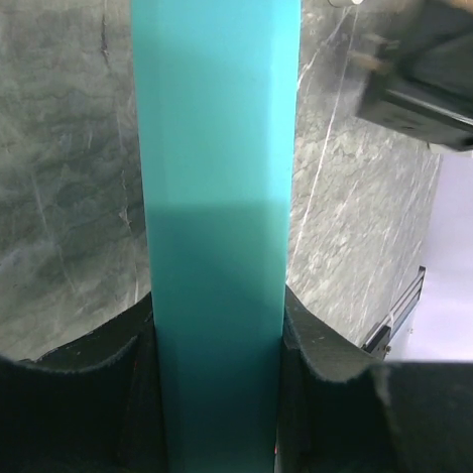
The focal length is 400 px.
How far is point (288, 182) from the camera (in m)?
0.083
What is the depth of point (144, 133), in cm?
7.5
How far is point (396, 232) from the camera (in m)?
0.536
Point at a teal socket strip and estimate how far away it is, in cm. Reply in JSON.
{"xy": [218, 52], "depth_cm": 7.1}
